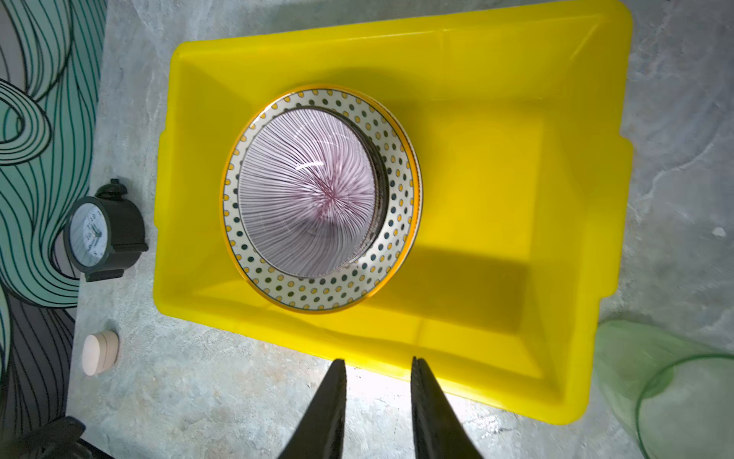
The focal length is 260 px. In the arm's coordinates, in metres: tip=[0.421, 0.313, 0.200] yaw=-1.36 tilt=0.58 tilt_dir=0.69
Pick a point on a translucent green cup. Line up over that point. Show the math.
Translucent green cup: pixel (663, 378)
Going straight down, the gripper lands at: (374, 373)
Error right in the image ≈ 0.146 m
Error up in the image ≈ -0.031 m
Image right, in the arm's axes = (cos(yaw), sin(yaw)) = (cos(-1.36), sin(-1.36)) = (0.209, -0.978)
Image up, in the arm's axes = (-sin(yaw), cos(yaw)) = (0.978, 0.209)
Move = error right × image right + error up × image up = 0.146 × (0.209, -0.978) + (-0.031) × (0.978, 0.209) = (0.000, -0.149) m
Target = tip + move = (0.421, 0.313) + (0.000, -0.149) = (0.421, 0.164) m
Length of the move = √(0.000² + (-0.149)²) = 0.149 m
Lined up before the move (within 0.02 m)? 0.149 ≥ 0.02, so no
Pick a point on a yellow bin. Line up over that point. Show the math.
Yellow bin: pixel (500, 87)
Going straight down, the gripper lands at: (374, 373)
Error right in the image ≈ 0.072 m
Error up in the image ≈ 0.172 m
Image right, in the arm's axes = (cos(yaw), sin(yaw)) = (cos(-1.36), sin(-1.36)) = (0.209, -0.978)
Image up, in the arm's axes = (-sin(yaw), cos(yaw)) = (0.978, 0.209)
Move = error right × image right + error up × image up = 0.072 × (0.209, -0.978) + 0.172 × (0.978, 0.209) = (0.183, -0.034) m
Target = tip + move = (0.421, 0.313) + (0.183, -0.034) = (0.604, 0.279) m
Length of the move = √(0.183² + (-0.034)²) = 0.186 m
Lined up before the move (within 0.02 m)? 0.186 ≥ 0.02, so no
